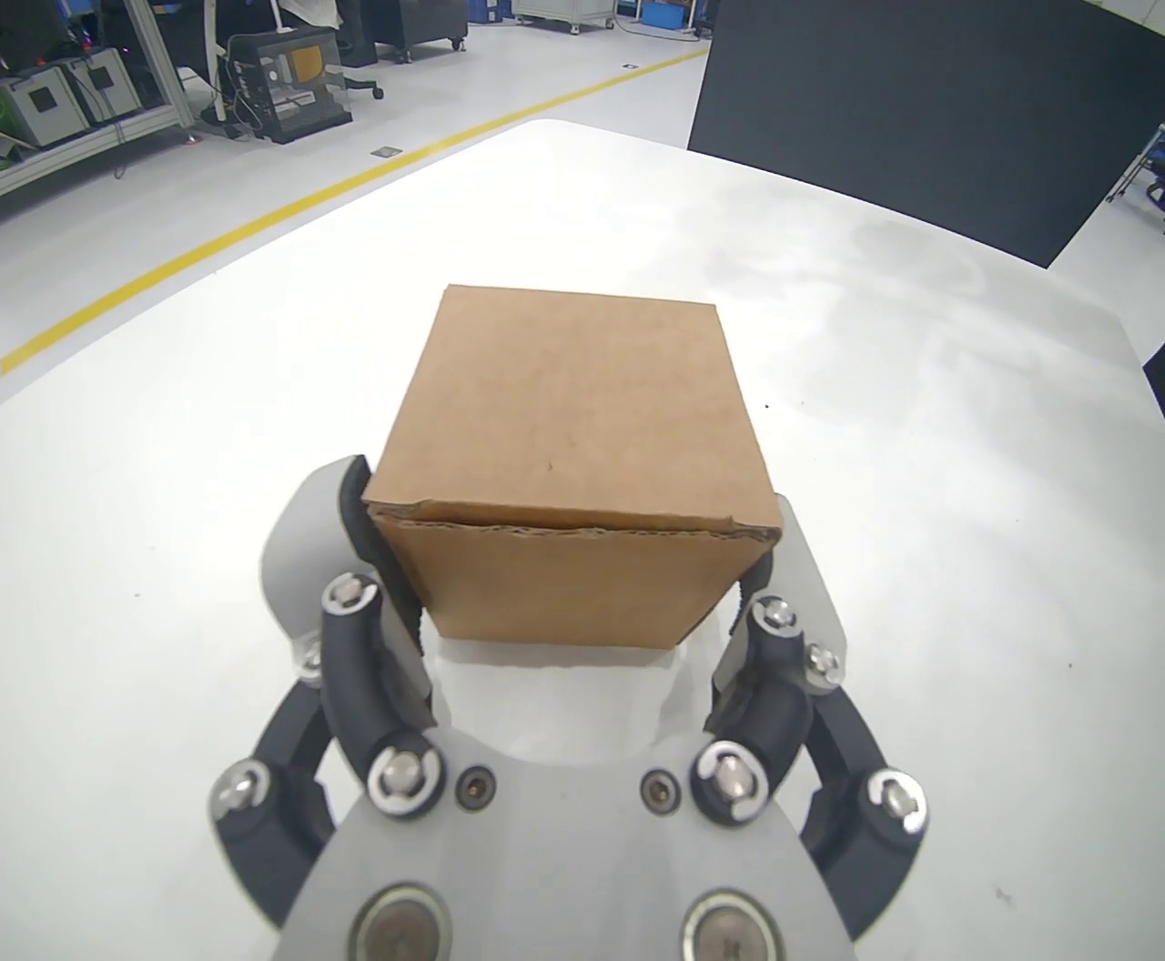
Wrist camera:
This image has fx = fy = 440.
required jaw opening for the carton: 8 centimetres
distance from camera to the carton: 10 centimetres
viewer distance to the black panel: 68 centimetres
